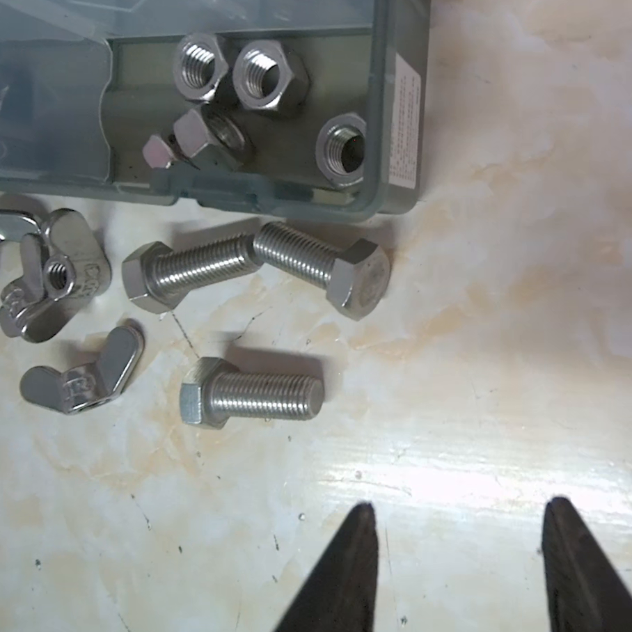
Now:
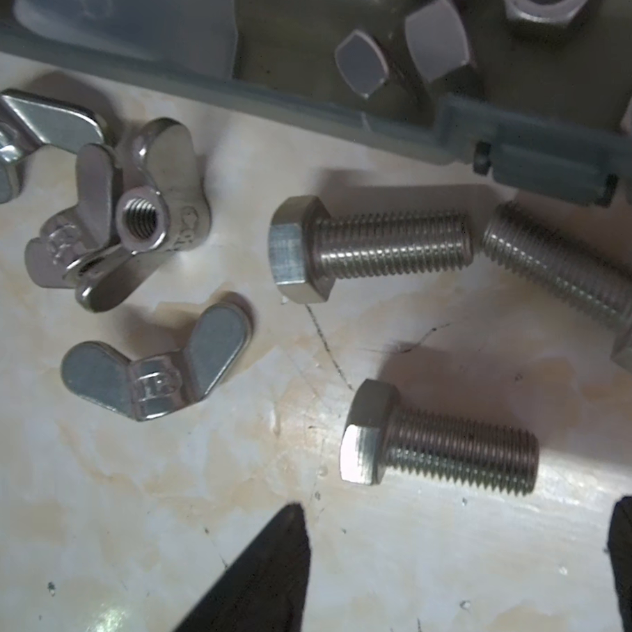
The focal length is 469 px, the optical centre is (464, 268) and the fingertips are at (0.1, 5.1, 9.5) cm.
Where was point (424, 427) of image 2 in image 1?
[235, 383]
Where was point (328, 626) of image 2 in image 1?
[218, 554]
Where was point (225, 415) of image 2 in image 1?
[135, 407]
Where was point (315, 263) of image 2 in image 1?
[157, 284]
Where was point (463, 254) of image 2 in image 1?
[245, 261]
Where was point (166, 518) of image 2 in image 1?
[106, 492]
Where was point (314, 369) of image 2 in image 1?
[185, 362]
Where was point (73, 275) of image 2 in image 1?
[20, 321]
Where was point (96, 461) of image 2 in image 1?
[58, 459]
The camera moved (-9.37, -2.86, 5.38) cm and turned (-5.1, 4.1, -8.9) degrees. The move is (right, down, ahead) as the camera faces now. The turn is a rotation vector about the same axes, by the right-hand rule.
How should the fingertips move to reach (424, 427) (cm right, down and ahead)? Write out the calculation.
Match in image 1: (235, 383)
Lens distortion: small
Corrected for the turn = (235, 383) rotated by (5.1, -4.1, 8.9) degrees = (183, 303)
Parallax in x = 183 - 424 = -241 px
Pixels from centre = 183 - 464 = -281 px
Depth = (focal length * move right - pixels from centre * move ahead) / parallax = (469 * (-9.37) - (-281) * 5.38) / (-241) = (-4394.53 - (-1511.78)) / (-241) = -2882.75 / (-241) = 12.0 cm
Right of the camera ≈ -1.0 cm
Down from the camera ≈ 3.8 cm
Offset = (right, down, depth) - fingertips = (-1.0, 3.8, 12.0) - (0.1, 5.1, 9.5) = (-1.1, -1.3, 2.5) cm
Would closing now pinch that exact spot? no
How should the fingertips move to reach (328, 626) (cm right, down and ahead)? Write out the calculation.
Match in image 1: (218, 554)
Lens distortion: small
Corrected for the turn = (218, 554) rotated by (5.1, -4.1, 8.9) degrees = (147, 468)
Parallax in x = 147 - 328 = -181 px
Pixels from centre = 147 - 464 = -317 px
Depth = (focal length * move right - pixels from centre * move ahead) / parallax = (469 * (-9.37) - (-317) * 5.38) / (-181) = (-4394.53 - (-1705.46)) / (-181) = -2689.07 / (-181) = 14.9 cm
Right of the camera ≈ -4.3 cm
Down from the camera ≈ 10.7 cm
Offset = (right, down, depth) - fingertips = (-4.3, 10.7, 14.9) - (0.1, 5.1, 9.5) = (-4.4, 5.6, 5.4) cm
Would closing now pinch that exact spot? no
